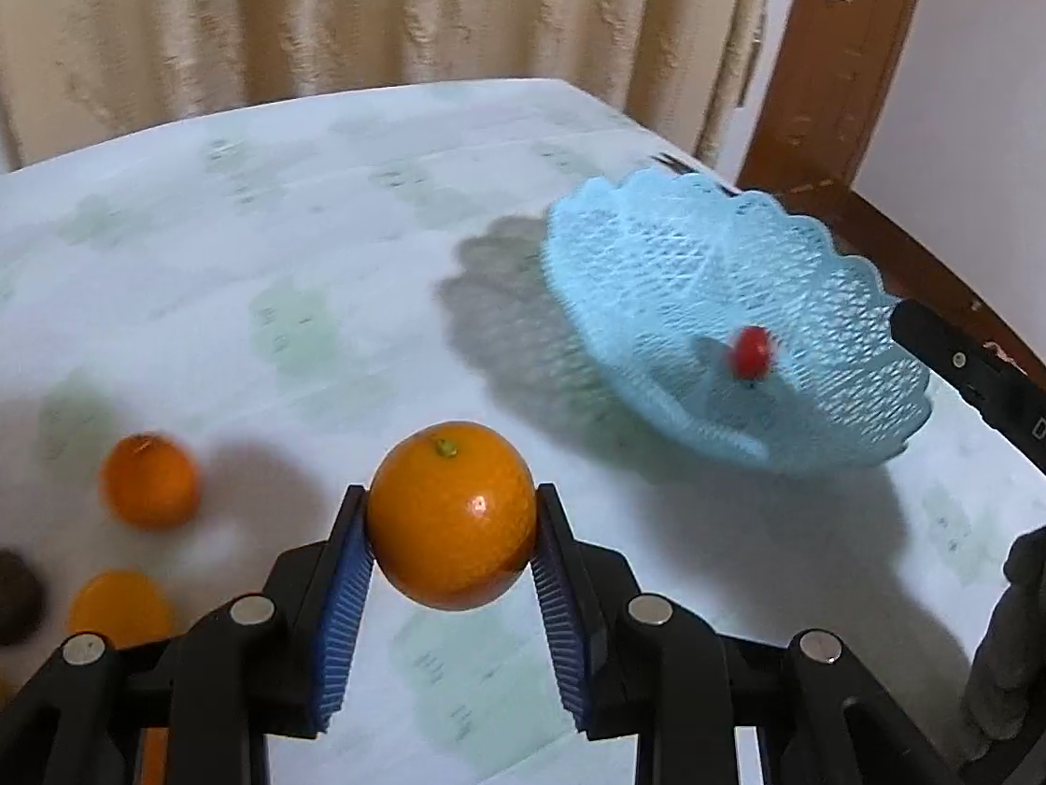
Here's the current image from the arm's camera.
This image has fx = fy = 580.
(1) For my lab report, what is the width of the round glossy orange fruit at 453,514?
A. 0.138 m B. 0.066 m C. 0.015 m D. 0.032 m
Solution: D.
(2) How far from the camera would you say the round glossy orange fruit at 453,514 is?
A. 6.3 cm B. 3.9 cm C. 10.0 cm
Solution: C.
